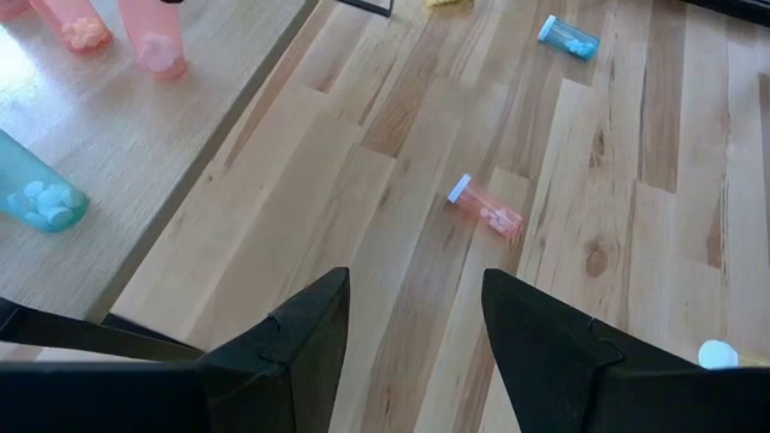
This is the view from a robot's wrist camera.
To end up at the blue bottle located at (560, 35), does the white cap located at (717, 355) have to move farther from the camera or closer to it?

farther

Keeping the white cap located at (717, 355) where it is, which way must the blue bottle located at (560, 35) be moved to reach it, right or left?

right

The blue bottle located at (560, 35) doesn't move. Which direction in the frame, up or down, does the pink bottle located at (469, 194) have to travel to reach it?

up

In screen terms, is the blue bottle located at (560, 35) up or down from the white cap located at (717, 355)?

up

